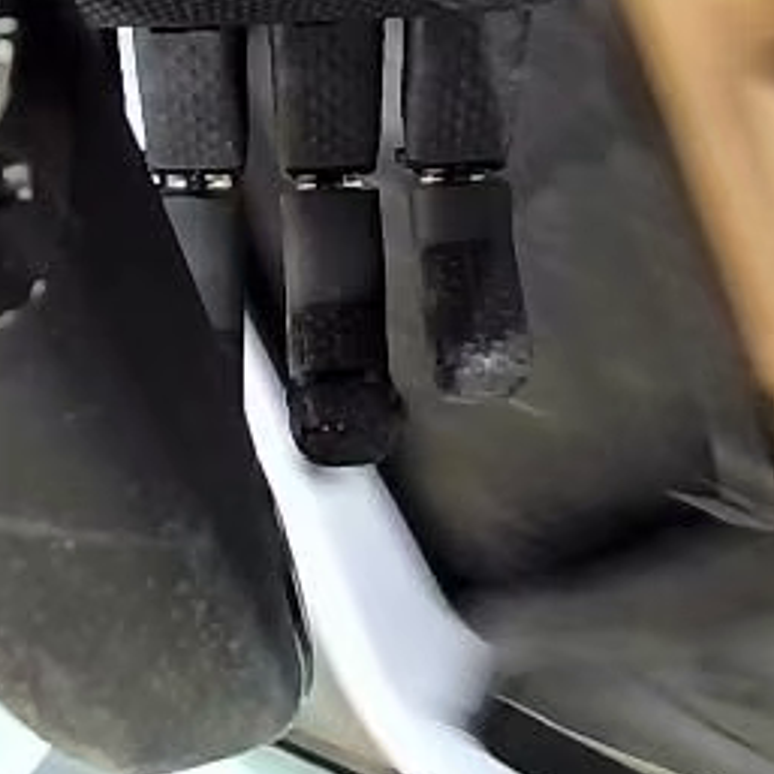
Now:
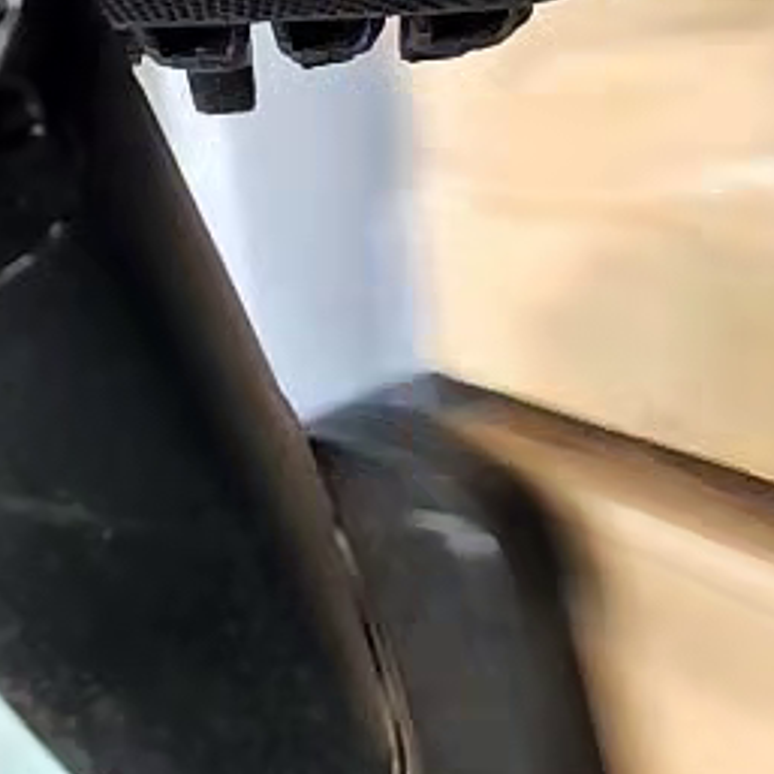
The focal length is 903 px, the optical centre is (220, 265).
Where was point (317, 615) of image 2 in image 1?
on the gripper
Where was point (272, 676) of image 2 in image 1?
on the gripper
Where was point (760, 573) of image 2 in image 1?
out of view
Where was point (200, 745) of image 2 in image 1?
on the gripper
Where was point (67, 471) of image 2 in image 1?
on the gripper
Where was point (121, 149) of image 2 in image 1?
on the gripper
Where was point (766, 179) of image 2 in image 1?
out of view
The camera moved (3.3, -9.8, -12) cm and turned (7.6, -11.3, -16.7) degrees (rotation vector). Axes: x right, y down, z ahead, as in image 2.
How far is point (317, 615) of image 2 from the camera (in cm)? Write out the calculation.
In image 1: it moves with the camera, so can't triangulate
Depth by eye ≈ 7.3 cm
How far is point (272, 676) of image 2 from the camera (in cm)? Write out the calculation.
In image 1: it moves with the camera, so can't triangulate
Depth by eye ≈ 7.2 cm
